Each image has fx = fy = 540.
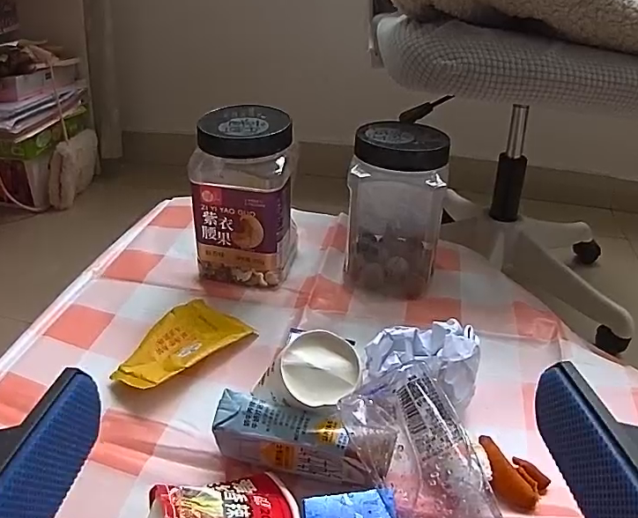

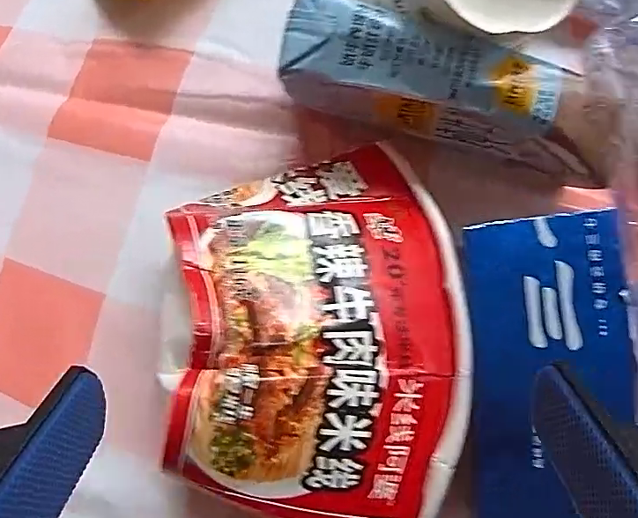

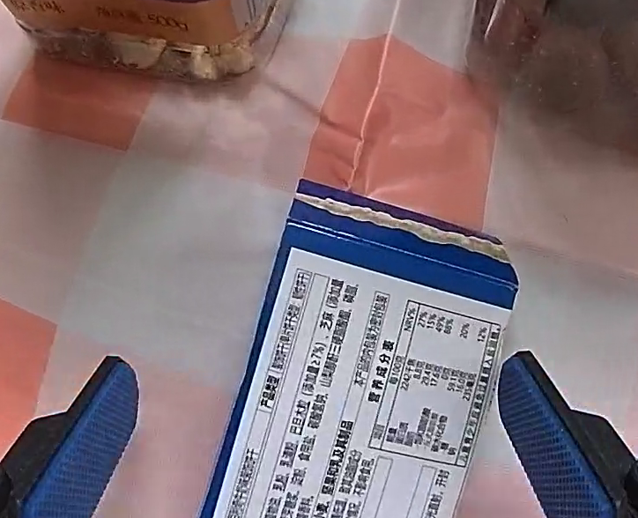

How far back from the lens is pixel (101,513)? Approx. 13.1 cm.
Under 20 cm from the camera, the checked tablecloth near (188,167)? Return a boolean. True
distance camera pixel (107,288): Approx. 14.7 cm.
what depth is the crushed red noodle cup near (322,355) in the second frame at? Approx. 14.9 cm.
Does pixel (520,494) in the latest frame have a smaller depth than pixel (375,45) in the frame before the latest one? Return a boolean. True
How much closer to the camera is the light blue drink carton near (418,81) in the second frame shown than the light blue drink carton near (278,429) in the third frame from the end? 17.8 cm.
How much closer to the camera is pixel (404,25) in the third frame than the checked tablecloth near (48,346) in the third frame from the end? 30.2 cm.
